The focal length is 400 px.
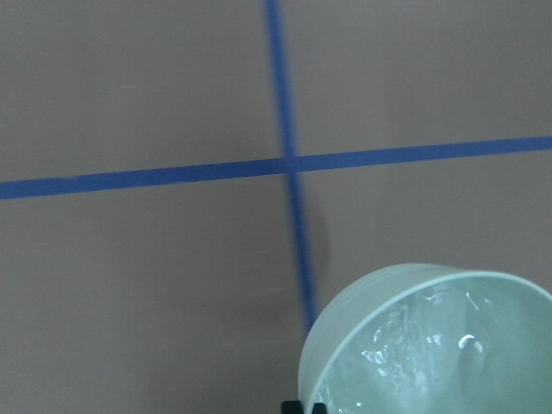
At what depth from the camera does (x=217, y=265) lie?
26.1 centimetres

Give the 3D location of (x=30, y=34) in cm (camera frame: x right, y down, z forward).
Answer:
(-13.9, -9.9, 22.6)

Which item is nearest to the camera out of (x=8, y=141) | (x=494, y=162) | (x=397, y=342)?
(x=397, y=342)

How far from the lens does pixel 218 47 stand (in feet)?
0.800

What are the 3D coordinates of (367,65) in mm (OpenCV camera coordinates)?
(60, -94, 261)

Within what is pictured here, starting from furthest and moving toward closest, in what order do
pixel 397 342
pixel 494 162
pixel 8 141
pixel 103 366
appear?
pixel 494 162
pixel 103 366
pixel 8 141
pixel 397 342

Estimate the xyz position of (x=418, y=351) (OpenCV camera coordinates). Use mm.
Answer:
(73, 73, 205)

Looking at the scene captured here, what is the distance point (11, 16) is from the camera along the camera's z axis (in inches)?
8.77

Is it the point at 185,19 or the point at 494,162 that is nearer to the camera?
the point at 185,19

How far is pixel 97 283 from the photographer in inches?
9.85

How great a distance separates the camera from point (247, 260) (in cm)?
26.4

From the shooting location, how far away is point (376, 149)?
0.883 ft

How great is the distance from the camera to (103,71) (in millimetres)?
235

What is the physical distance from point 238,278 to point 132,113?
0.123 m

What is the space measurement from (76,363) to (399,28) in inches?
11.82

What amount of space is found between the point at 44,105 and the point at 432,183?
0.252 m

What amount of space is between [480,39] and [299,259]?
0.194 meters

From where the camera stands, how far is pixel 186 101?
245 mm

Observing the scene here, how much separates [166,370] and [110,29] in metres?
0.215

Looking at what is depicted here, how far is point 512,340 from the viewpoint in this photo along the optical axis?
0.196 m

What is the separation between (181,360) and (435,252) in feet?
0.628

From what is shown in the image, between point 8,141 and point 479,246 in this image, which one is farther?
point 479,246

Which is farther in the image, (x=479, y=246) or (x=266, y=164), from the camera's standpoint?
(x=479, y=246)
